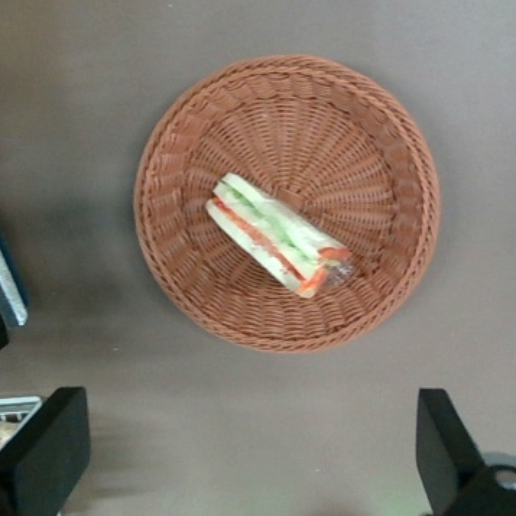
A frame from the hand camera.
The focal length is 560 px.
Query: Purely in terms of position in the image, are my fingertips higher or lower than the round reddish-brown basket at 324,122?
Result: The fingertips are lower in the image.
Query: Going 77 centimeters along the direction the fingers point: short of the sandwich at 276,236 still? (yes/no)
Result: no
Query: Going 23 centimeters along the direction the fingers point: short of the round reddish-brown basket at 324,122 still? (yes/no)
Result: yes
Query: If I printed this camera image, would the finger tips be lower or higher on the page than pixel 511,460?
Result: The finger tips are higher in the camera image.
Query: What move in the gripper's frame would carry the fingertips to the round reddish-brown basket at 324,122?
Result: It's 1.6 inches right, 3.1 inches up and 16.2 inches forward.
